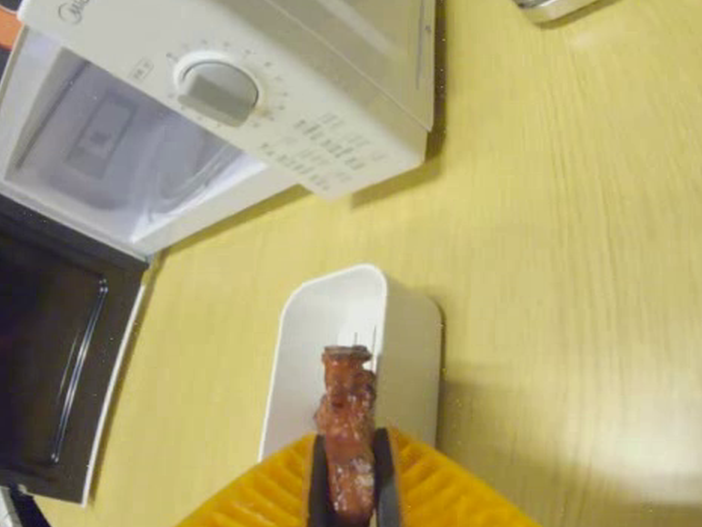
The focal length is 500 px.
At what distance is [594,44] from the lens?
23.6cm

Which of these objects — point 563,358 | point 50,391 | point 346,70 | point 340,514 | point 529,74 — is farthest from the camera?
point 50,391

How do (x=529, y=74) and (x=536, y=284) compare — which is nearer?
(x=536, y=284)

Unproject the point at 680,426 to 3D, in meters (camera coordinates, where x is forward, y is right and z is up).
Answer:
(0.136, 0.119, -0.068)

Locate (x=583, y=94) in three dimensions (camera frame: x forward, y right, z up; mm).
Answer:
(230, 130, 104)

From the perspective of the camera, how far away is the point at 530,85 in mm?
261

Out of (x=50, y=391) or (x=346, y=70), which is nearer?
(x=346, y=70)

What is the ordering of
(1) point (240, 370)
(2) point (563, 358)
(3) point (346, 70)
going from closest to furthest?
(2) point (563, 358), (3) point (346, 70), (1) point (240, 370)

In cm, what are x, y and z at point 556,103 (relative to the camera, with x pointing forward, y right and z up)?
(24.1, 11.7, 10.1)

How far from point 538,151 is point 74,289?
0.500 metres

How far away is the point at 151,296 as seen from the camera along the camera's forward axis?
1.761 ft

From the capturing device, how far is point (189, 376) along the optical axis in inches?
15.42

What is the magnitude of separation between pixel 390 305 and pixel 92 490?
513mm

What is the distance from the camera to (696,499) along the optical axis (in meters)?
0.116

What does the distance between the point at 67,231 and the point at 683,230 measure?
0.561m

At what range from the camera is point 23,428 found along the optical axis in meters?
0.427

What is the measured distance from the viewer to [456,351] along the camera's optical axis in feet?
0.733

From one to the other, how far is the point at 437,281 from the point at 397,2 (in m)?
0.216

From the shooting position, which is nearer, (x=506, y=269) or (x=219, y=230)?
(x=506, y=269)

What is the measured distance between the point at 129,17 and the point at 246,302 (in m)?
0.258

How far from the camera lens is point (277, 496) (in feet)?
0.338

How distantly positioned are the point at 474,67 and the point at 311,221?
0.574 ft

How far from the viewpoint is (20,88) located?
0.273 metres
